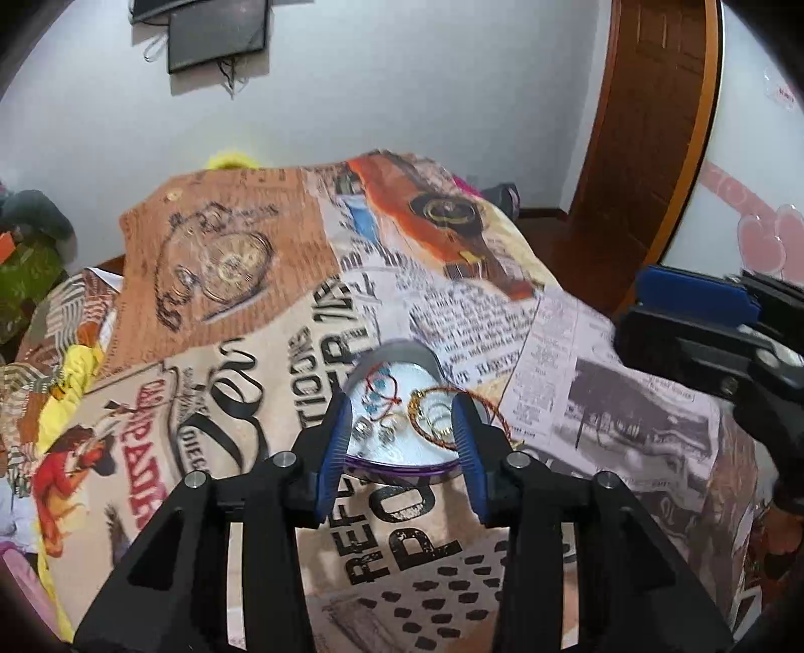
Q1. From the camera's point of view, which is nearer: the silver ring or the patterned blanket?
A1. The silver ring.

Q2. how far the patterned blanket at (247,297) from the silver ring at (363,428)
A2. 12.0 inches.

